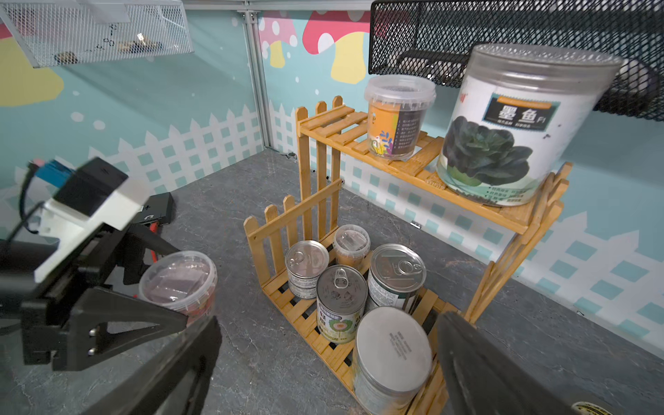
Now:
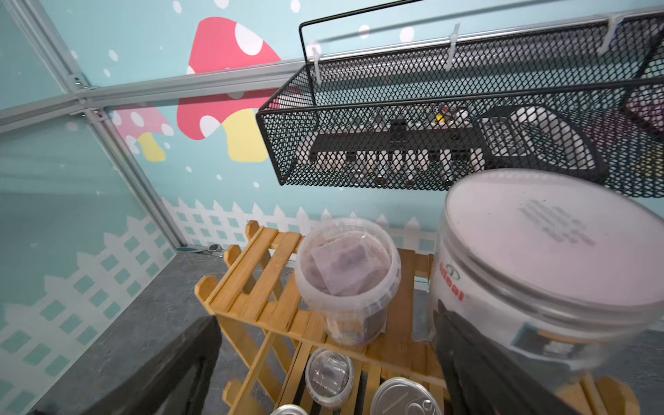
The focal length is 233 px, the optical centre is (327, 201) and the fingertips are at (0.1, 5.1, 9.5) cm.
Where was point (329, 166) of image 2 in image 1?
[409, 67]
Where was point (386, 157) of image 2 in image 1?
[459, 67]
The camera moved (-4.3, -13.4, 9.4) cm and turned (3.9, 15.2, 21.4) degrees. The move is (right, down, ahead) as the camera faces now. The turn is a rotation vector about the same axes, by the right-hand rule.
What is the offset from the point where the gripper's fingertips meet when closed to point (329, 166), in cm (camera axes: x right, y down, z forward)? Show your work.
Same point in image 1: (409, 67)
Lens distortion: small, but non-square pixels can throw off triangulation
Depth: about 26.5 cm
Right of the camera: about 0.3 cm
Down from the camera: about -3.7 cm
Offset = (right, down, depth) - fingertips = (0.3, -3.7, 26.5) - (0.1, 5.1, 9.5) = (0.2, -8.8, 17.0) cm
Would closing now pinch that exact spot? no
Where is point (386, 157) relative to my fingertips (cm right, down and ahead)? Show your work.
Same point in image 1: (459, 67)
Lens distortion: small, but non-square pixels can throw off triangulation
Depth: about 25.0 cm
Right of the camera: about 6.4 cm
Down from the camera: about -4.4 cm
Offset = (right, down, depth) - fingertips = (6.4, -4.4, 25.0) - (0.1, 5.1, 9.5) = (6.3, -9.5, 15.5) cm
Would closing now pinch that exact spot? no
